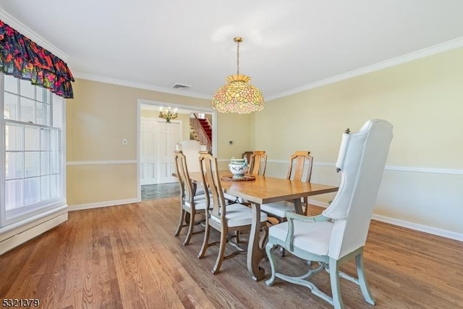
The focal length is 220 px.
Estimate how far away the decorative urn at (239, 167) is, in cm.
266.4
